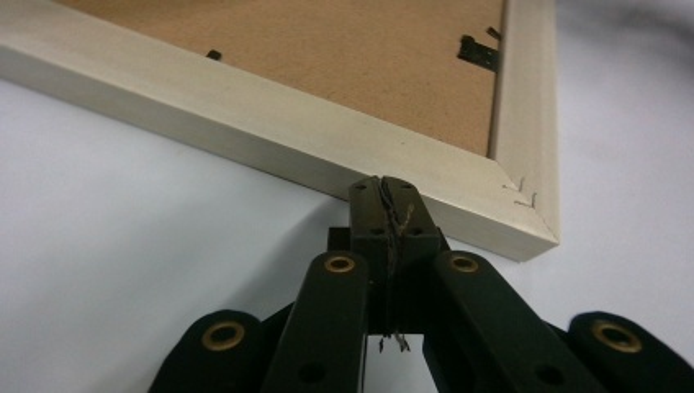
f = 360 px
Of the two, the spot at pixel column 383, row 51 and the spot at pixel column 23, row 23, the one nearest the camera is the spot at pixel column 23, row 23.
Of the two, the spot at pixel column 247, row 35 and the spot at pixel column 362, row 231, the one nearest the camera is the spot at pixel column 362, row 231.
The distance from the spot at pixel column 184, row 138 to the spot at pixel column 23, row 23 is 7.7 centimeters.
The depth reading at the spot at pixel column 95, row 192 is 13.8 centimeters.
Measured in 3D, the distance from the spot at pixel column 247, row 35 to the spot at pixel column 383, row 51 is 7.6 centimeters.
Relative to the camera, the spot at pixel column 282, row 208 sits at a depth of 14.9 centimeters.
